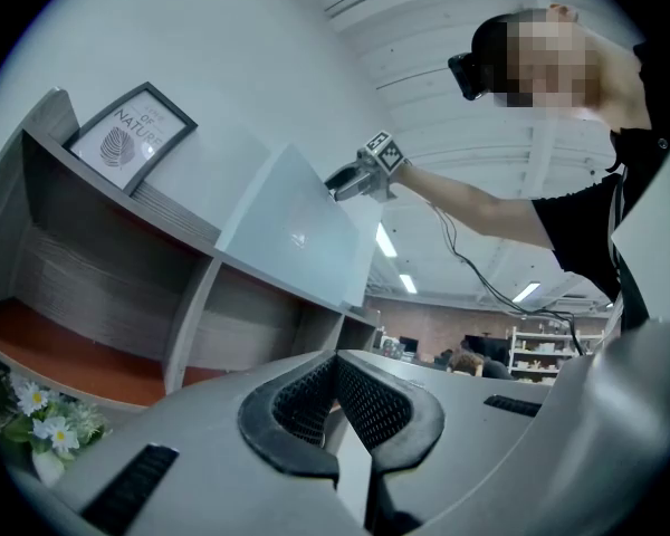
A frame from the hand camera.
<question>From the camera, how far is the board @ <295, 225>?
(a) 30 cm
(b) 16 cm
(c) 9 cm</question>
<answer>a</answer>
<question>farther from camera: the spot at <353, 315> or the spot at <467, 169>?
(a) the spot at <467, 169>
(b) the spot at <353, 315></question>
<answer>a</answer>
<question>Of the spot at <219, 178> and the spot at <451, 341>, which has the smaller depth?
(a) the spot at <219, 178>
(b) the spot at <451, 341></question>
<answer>a</answer>
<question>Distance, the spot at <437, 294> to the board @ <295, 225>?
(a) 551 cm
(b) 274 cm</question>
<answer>a</answer>
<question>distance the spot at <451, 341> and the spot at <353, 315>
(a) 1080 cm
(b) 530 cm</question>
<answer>b</answer>
